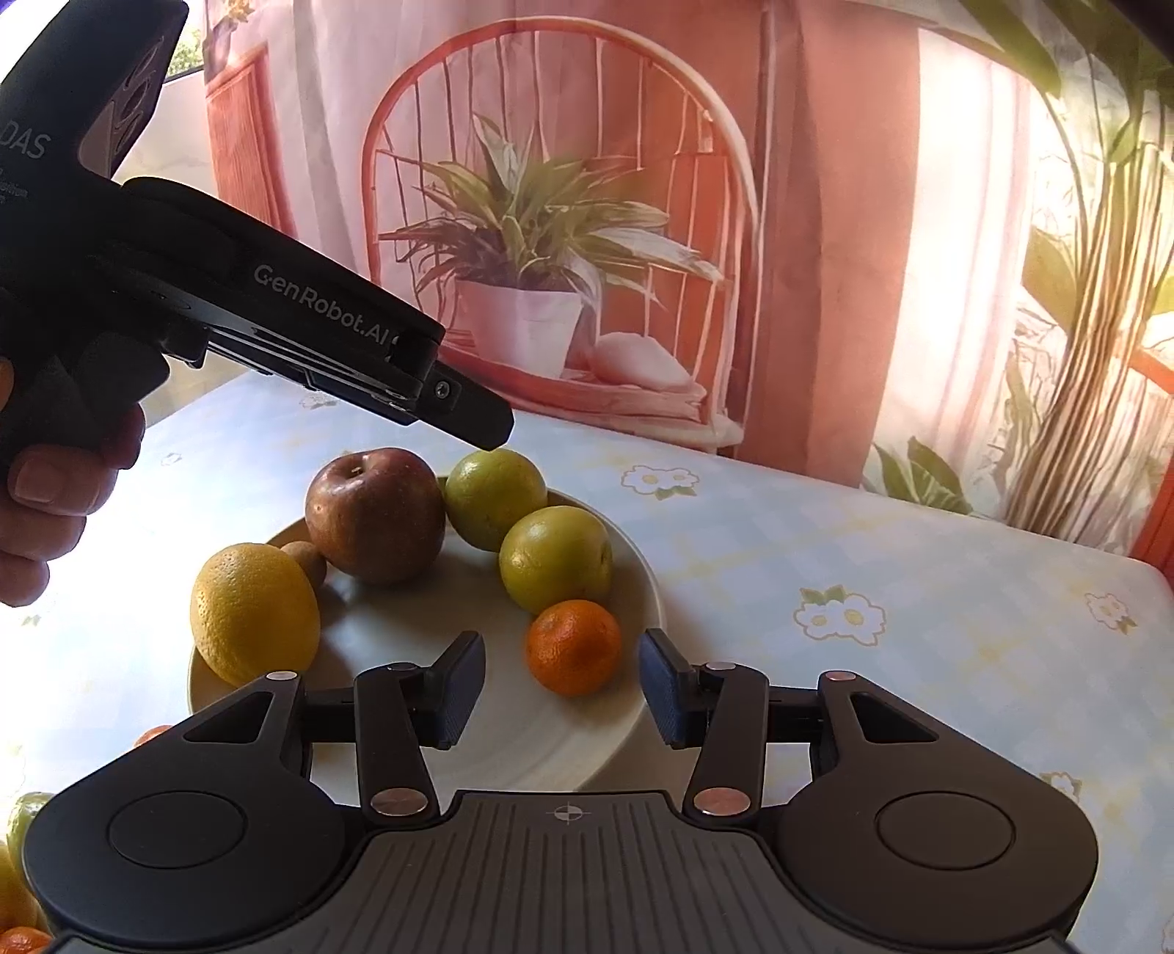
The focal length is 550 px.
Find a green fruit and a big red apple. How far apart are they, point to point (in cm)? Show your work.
Green fruit: at (556, 555), depth ≈ 20.6 cm
Big red apple: at (373, 505), depth ≈ 21.7 cm
Offset in the image plane ≈ 7.8 cm
Depth offset = 21.7 - 20.6 = 1.1 cm
Total distance = sqrt(offset in the image plane^2 + depth offset^2) = sqrt(7.8^2 + 1.1^2) = 7.9 cm
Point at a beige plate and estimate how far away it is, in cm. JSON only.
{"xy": [527, 740], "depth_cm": 18.2}
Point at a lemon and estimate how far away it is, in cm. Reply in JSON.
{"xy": [254, 607], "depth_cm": 17.7}
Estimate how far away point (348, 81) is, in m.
0.396
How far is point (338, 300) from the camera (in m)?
0.099
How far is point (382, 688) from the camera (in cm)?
8.4
